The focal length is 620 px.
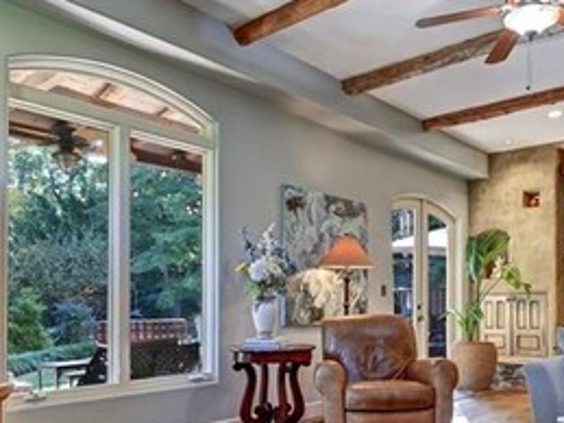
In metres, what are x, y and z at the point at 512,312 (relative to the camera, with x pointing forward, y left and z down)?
(7.46, -2.93, 1.29)

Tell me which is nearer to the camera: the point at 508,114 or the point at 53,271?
the point at 53,271

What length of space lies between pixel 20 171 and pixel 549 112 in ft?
16.3

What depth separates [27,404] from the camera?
3.64 meters

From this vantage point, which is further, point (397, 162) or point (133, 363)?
point (397, 162)

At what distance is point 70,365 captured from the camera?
13.0 ft

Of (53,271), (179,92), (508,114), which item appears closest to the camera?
(53,271)

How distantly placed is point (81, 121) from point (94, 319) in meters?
1.28

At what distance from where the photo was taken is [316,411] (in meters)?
5.33

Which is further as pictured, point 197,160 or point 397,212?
point 397,212

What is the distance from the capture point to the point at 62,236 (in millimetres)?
4075

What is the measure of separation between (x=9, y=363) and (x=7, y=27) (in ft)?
6.24

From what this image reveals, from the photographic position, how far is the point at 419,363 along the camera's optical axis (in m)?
4.32

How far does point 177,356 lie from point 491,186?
501cm

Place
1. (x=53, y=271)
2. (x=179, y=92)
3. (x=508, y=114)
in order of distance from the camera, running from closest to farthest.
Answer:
(x=53, y=271) < (x=179, y=92) < (x=508, y=114)

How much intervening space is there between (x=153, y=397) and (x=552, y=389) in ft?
8.64

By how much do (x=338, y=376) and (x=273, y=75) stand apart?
92.3 inches

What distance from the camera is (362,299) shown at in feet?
20.1

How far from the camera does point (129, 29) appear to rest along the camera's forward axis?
407cm

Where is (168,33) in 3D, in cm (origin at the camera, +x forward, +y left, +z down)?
(424, 69, -108)

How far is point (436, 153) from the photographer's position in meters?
6.89

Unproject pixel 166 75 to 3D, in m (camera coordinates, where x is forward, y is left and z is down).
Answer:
(4.64, 0.78, -0.91)

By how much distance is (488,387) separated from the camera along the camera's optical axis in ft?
22.1
